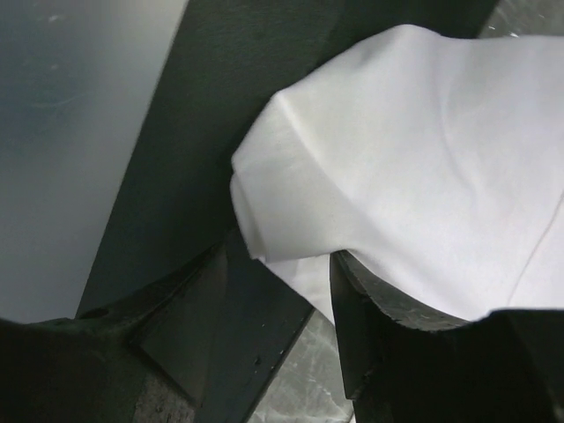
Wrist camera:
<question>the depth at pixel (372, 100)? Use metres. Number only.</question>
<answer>0.155</answer>
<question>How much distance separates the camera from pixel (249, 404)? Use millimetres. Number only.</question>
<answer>222</answer>
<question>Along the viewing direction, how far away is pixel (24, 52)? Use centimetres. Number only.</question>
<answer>14.2</answer>
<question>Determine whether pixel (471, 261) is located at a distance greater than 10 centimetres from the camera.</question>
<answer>Yes</answer>
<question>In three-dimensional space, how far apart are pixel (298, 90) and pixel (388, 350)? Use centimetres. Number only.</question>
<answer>12.0</answer>
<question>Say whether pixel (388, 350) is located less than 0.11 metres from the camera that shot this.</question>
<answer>Yes</answer>
